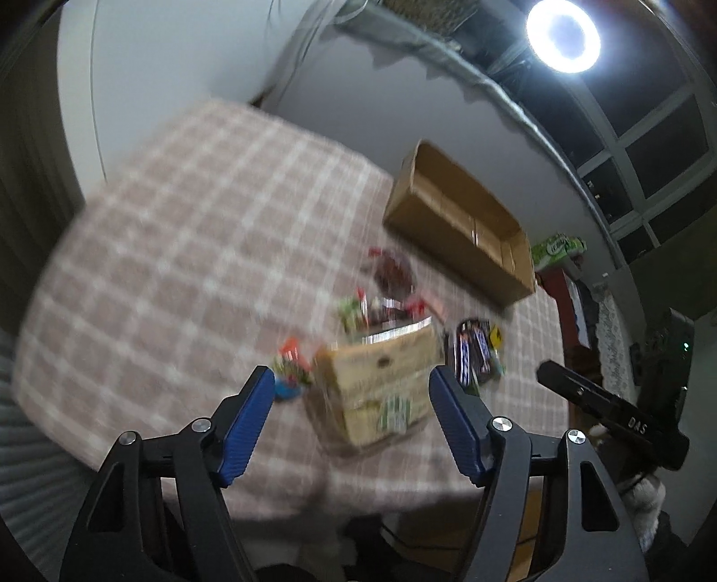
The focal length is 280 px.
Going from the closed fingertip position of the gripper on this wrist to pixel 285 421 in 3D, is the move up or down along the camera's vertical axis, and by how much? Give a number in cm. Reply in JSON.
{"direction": "down", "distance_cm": 6.4}

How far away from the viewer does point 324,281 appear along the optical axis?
0.269 meters

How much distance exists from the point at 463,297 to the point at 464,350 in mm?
97

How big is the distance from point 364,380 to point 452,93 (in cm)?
74.9

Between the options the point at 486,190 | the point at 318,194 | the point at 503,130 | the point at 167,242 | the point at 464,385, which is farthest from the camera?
the point at 503,130

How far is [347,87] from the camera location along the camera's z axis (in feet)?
1.963

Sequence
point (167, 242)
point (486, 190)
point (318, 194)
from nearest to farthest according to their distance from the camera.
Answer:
point (167, 242) < point (318, 194) < point (486, 190)

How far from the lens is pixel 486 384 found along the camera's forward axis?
32.3 centimetres

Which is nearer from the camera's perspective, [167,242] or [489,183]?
[167,242]

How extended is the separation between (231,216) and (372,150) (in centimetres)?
67.4

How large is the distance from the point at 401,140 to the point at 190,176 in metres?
0.673

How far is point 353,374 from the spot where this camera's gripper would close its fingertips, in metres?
0.068

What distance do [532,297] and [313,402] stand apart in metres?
0.494

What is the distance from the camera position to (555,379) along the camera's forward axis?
146 millimetres

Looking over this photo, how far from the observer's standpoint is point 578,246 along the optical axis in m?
0.798

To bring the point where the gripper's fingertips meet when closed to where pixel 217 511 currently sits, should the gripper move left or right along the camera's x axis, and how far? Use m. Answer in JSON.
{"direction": "left", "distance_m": 0.030}

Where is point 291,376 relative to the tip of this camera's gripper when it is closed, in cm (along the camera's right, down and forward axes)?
(-4.7, 2.6, 7.2)

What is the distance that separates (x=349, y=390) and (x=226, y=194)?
224 mm

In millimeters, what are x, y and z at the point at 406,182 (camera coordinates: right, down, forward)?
(65, -141, 313)

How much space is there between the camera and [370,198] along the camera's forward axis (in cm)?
35.0

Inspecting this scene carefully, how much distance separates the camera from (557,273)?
855mm

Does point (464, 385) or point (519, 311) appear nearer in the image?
point (464, 385)

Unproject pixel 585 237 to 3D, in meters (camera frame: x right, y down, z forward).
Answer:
(0.957, -0.249, 0.815)

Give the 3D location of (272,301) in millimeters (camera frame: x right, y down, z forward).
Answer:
(-71, 4, 235)

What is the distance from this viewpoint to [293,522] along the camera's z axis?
164mm

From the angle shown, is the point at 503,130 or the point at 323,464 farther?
the point at 503,130

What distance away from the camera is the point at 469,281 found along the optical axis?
1.245 feet
